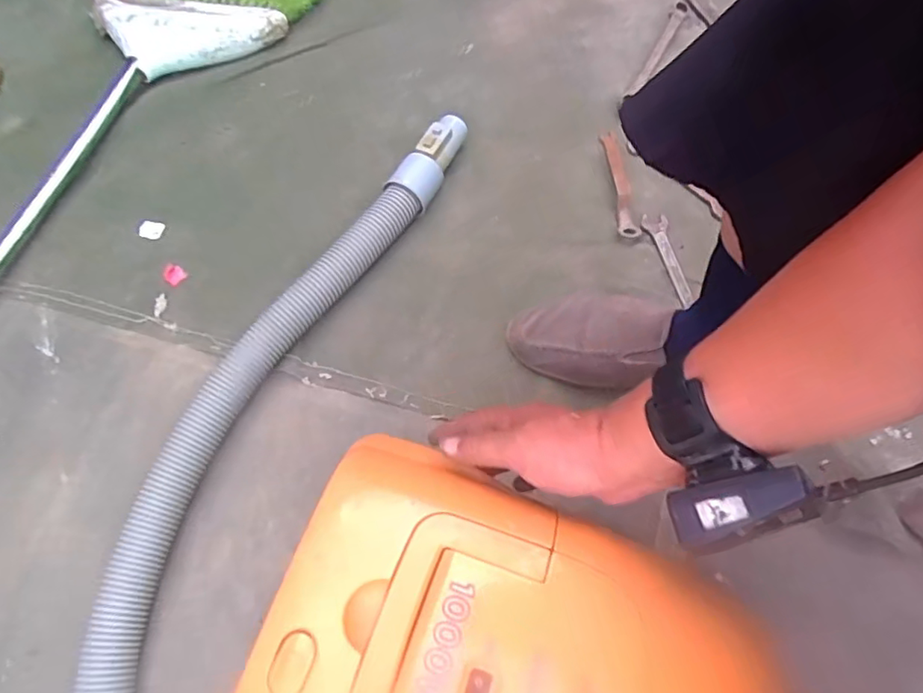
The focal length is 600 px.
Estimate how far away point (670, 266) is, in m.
0.641
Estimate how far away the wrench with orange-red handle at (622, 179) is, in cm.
68.7
